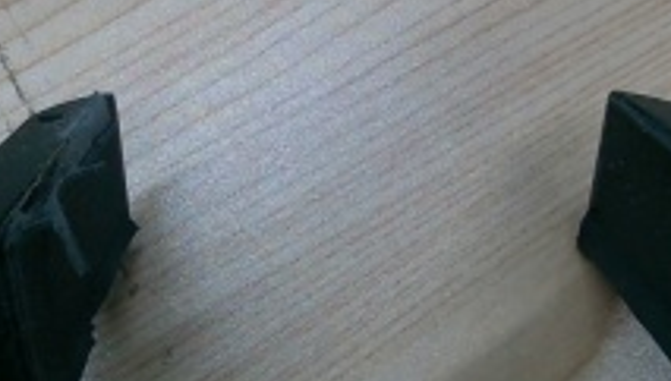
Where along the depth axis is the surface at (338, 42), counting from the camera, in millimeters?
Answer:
118 millimeters.
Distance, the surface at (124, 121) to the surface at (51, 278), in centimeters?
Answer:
4.5 centimeters.
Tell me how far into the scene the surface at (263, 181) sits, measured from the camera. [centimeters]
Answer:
10.9 centimeters.
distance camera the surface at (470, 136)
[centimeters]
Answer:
11.3 centimeters.
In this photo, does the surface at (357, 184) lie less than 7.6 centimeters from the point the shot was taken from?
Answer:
No.
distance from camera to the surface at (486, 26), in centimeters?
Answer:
12.1 centimeters.
